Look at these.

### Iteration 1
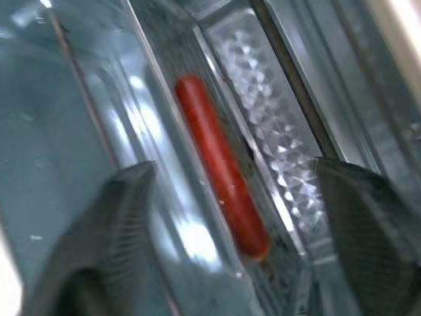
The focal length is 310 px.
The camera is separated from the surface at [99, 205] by 73mm.
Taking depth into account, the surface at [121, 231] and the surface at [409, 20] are 96mm apart.
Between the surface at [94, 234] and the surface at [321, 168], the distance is 71mm.

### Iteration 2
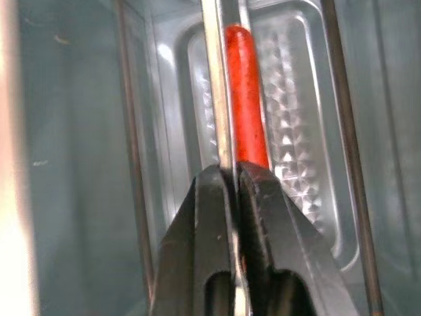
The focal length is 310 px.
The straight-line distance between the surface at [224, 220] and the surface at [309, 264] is 18mm.
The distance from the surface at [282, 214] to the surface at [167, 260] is 26mm.

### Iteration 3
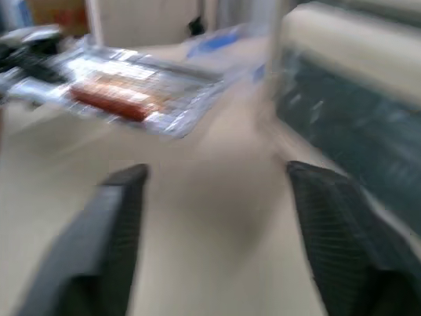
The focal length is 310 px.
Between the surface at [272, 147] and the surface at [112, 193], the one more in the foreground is the surface at [112, 193].
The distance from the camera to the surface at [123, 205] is 72mm.
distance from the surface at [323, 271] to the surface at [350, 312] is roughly 11mm
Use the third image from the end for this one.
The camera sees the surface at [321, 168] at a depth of 100mm.
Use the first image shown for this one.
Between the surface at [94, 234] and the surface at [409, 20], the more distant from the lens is the surface at [409, 20].
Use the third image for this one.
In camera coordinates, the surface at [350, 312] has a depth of 67mm.
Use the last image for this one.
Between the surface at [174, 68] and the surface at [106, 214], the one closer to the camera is the surface at [106, 214].
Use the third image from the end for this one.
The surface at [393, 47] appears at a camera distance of 91mm.
